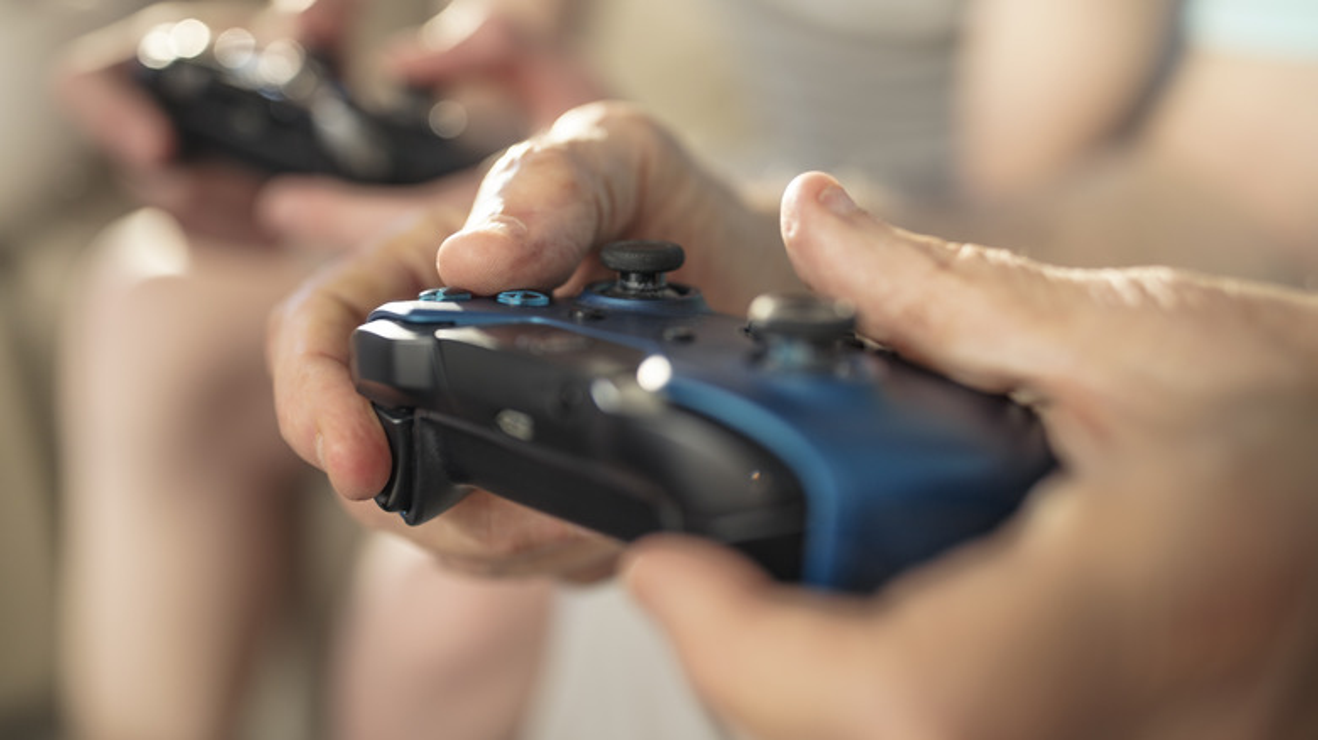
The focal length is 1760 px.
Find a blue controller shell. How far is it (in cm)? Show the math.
Pixel: (811, 421)
Edge pixels: (386, 304), (1019, 502)
Span in pixels = √((1019 - 386)² + (502 - 304)²) = 663 px
True span ≈ 11.5 cm
Depth = focal length · true span / span in pixels = 1760 · 11.5 / 663 = 30.5 cm
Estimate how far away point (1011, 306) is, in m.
0.334
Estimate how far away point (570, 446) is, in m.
0.324
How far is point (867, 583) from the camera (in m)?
0.293
